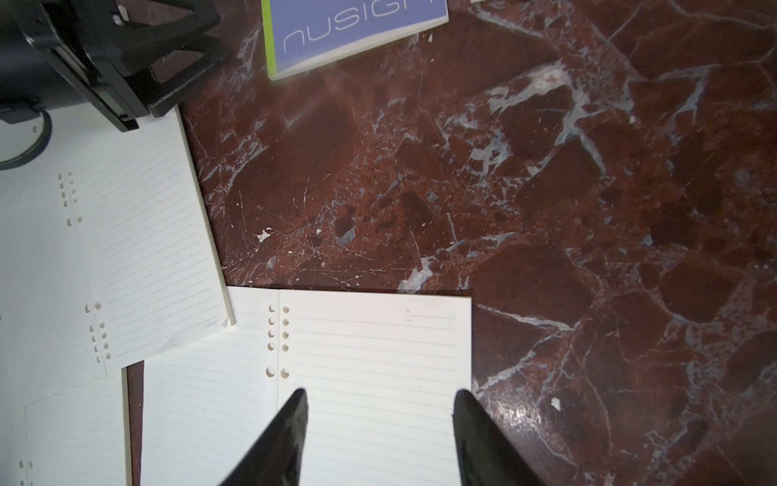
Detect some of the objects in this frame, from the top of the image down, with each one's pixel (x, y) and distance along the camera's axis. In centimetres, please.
blue notebook: [301, 35]; 21.9 cm
open white lined notebook: [109, 263]; 27.4 cm
open white lined notebook: [381, 375]; 20.1 cm

